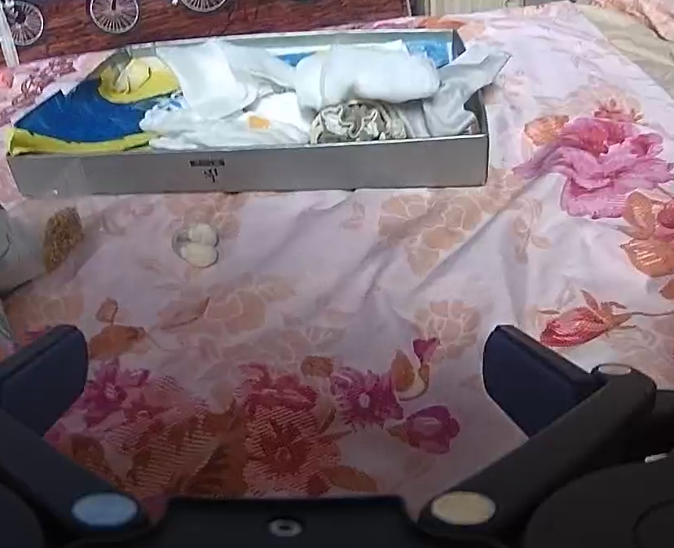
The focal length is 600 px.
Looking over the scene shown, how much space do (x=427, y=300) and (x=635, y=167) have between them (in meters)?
0.190

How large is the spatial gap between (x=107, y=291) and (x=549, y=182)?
27.1cm

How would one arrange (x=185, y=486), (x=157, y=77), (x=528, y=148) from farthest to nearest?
(x=157, y=77)
(x=528, y=148)
(x=185, y=486)

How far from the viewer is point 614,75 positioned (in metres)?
0.495

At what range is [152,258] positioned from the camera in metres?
0.342

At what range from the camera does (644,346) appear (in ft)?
0.822

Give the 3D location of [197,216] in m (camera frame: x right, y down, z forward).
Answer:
(-0.087, -0.035, 0.370)

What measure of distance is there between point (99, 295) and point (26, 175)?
0.149 metres

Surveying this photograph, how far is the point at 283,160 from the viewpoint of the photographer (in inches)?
14.72

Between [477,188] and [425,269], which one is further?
[477,188]

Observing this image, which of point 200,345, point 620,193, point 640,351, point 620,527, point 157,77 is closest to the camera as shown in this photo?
point 620,527

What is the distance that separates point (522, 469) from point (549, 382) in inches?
1.68

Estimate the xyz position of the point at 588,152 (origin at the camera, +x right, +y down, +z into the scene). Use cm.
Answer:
(17.2, -7.8, 38.1)

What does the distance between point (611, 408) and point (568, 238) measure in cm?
25.8

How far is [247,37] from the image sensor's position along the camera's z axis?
0.572m

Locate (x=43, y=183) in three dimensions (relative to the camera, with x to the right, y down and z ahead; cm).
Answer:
(-21.2, -6.2, 39.9)

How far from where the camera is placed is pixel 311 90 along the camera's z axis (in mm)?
403

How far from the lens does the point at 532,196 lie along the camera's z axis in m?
0.349

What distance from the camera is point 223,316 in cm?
29.7

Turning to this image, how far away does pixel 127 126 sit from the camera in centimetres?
49.1

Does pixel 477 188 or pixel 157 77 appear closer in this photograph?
pixel 477 188

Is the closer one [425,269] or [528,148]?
[425,269]

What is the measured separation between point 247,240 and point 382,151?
0.325 feet
